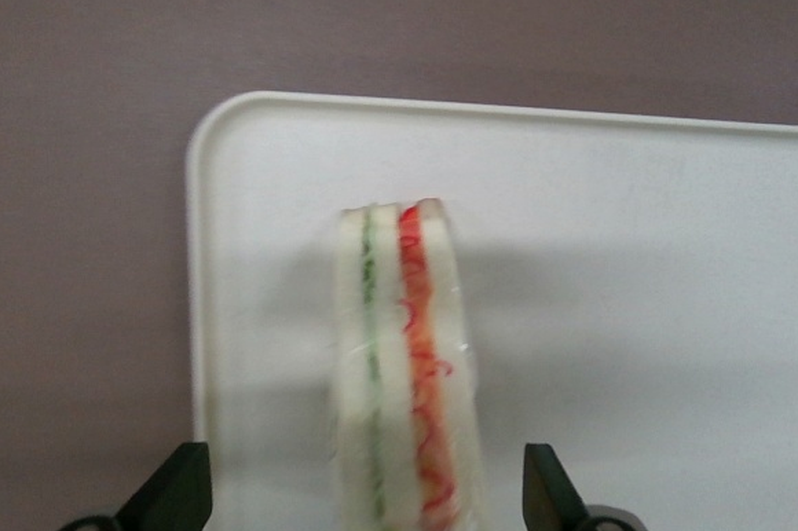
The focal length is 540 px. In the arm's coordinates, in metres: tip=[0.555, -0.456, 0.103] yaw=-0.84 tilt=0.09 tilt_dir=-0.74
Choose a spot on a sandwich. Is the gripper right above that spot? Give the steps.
Sandwich: pixel (401, 383)
Spot straight below the gripper: (370, 429)
Gap right in the image: about 0.012 m
Gap up in the image: about 0.013 m
Image right, in the arm's axes = (cos(yaw), sin(yaw)) = (cos(-0.84), sin(-0.84)) = (0.667, -0.745)
Image up, in the arm's axes = (-sin(yaw), cos(yaw)) = (0.745, 0.667)
Move = gap right * image right + gap up * image up = 0.012 * (0.667, -0.745) + 0.013 * (0.745, 0.667) = (0.018, 0.000) m
New position = tip + move = (0.555, -0.456) + (0.018, 0.000) = (0.573, -0.456) m
Distance to move = sqrt(0.018^2 + 0.000^2) = 0.018 m
Lined up (within 0.02 m)? 0.018 < 0.02, so yes
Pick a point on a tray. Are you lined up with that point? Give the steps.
Tray: pixel (654, 288)
Spot straight below the gripper: (370, 429)
Gap right in the image: about 0.149 m
Gap up in the image: about 0.029 m
Image right, in the arm's axes = (cos(yaw), sin(yaw)) = (cos(-0.84), sin(-0.84)) = (0.667, -0.745)
Image up, in the arm's axes = (-sin(yaw), cos(yaw)) = (0.745, 0.667)
Move = gap right * image right + gap up * image up = 0.149 * (0.667, -0.745) + 0.029 * (0.745, 0.667) = (0.121, -0.092) m
New position = tip + move = (0.555, -0.456) + (0.121, -0.092) = (0.676, -0.548) m
Distance to move = sqrt(0.121^2 + (-0.092)^2) = 0.152 m
Lined up (within 0.02 m)? 0.152 >= 0.02, so no
